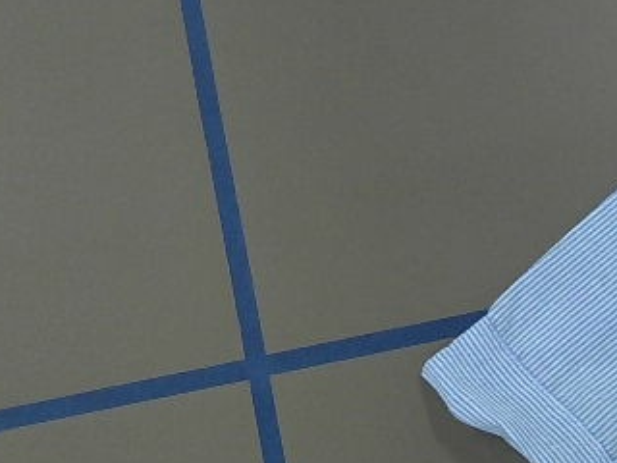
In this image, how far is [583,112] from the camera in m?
0.44

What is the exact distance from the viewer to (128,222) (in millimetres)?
449

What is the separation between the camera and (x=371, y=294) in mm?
428

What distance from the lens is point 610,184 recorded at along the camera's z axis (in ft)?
1.40

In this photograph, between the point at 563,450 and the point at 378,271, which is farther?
the point at 378,271

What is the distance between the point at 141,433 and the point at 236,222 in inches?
4.29

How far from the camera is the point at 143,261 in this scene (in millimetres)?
443

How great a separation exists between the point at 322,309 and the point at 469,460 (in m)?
0.10

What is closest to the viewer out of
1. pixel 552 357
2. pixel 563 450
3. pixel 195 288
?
pixel 563 450

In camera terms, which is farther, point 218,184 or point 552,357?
point 218,184

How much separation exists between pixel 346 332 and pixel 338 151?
90 millimetres

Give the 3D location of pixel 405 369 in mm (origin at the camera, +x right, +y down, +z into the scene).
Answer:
(46, 65, 418)

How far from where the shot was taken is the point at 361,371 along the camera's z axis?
420 mm

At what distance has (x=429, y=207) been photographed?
43.4 centimetres

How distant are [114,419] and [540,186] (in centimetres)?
23.2

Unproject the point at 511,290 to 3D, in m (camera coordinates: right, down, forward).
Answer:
(0.096, 0.028, 0.417)

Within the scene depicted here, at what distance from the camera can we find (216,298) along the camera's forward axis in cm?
43.5

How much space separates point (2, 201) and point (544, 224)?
0.865 ft

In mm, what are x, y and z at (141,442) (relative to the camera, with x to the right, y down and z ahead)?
(-78, 99, 424)

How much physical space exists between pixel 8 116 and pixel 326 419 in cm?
21.8

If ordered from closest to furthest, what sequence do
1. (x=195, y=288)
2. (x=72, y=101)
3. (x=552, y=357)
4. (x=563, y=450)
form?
1. (x=563, y=450)
2. (x=552, y=357)
3. (x=195, y=288)
4. (x=72, y=101)

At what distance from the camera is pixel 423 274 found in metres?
0.43

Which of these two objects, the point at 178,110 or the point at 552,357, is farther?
the point at 178,110
